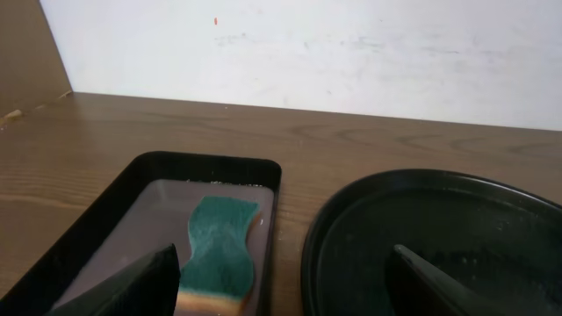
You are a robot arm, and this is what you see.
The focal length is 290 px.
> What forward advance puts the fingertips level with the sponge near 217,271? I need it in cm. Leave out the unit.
10.3
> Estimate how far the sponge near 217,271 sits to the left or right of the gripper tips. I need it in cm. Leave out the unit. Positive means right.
-5.5
